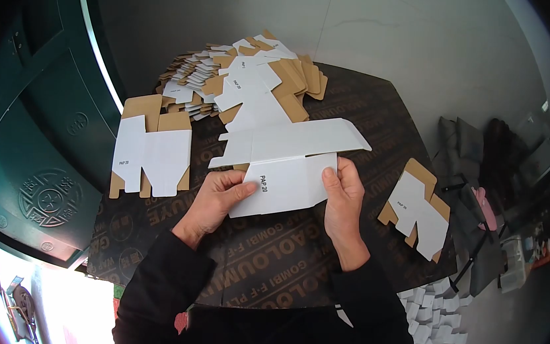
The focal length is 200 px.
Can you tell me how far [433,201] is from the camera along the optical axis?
42.2cm

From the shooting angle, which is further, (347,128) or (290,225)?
(290,225)

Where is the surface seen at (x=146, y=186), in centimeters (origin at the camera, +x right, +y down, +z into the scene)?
(-26.5, 2.5, 35.7)

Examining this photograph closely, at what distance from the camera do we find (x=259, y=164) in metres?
0.292

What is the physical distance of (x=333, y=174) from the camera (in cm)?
29.8

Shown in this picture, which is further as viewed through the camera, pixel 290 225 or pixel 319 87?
pixel 319 87

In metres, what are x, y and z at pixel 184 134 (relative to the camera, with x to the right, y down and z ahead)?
(-0.194, -0.083, 0.403)

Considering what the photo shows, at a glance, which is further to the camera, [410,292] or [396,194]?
[410,292]

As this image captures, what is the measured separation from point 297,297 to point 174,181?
0.322 metres

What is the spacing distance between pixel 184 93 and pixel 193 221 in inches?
14.03

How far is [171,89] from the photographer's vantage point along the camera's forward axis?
47.0 centimetres

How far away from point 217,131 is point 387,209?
17.13 inches

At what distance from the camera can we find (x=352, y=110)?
57.7cm

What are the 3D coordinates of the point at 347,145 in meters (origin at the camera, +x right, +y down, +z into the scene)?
(0.111, -0.042, 0.299)

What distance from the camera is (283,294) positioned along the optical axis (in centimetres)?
30.6

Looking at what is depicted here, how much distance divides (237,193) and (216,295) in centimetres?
18.5

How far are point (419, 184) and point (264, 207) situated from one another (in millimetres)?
429

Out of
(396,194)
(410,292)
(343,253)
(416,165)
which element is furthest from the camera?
(410,292)

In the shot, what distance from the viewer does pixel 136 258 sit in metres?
0.288

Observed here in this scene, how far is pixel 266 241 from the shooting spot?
1.154ft

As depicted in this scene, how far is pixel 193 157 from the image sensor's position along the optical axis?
0.419m

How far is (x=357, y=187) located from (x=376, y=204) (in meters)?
0.183

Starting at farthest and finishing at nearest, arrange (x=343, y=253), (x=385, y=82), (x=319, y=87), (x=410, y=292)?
(x=410, y=292) > (x=385, y=82) > (x=319, y=87) > (x=343, y=253)
